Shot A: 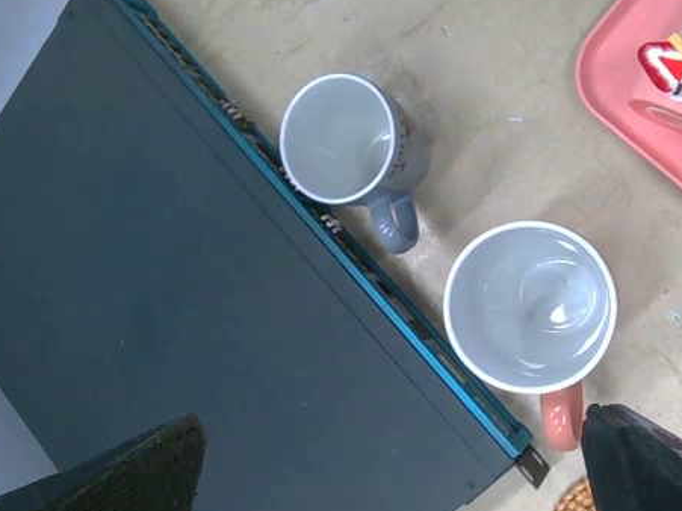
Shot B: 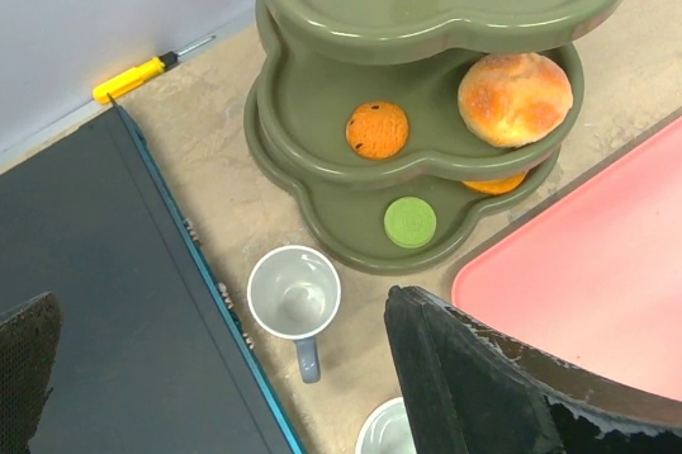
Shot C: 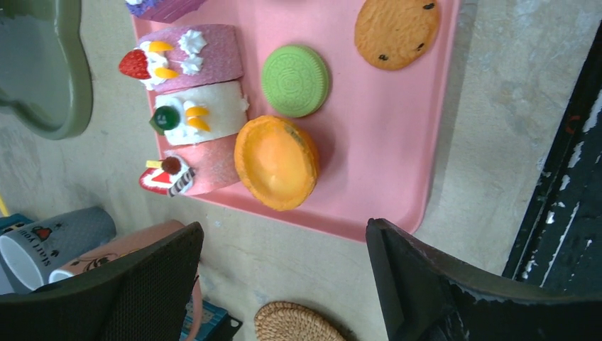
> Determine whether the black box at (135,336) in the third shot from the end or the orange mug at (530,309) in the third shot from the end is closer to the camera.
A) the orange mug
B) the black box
A)
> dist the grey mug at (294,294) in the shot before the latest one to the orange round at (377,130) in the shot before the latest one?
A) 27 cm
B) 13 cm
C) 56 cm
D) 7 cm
B)
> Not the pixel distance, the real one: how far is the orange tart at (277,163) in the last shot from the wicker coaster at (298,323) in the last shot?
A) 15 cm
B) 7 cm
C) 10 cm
A)
